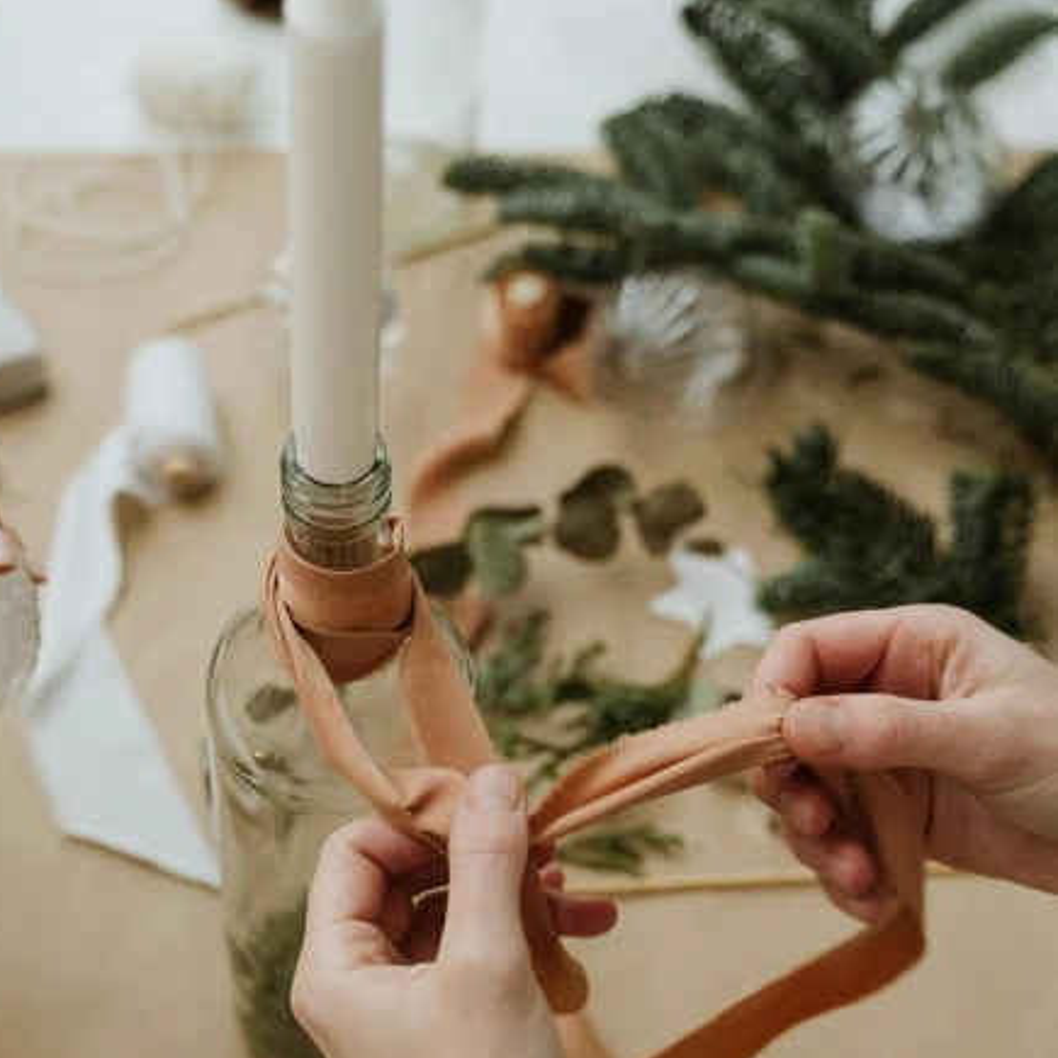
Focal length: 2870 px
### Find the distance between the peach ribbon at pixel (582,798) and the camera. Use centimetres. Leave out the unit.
94.1

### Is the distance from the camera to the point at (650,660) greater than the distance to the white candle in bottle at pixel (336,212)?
Yep

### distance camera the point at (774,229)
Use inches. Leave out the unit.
51.6

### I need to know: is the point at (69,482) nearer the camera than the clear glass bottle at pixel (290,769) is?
Nope

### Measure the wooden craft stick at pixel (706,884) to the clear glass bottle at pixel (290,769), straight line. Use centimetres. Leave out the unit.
21.7

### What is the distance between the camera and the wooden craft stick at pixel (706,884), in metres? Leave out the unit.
1.151

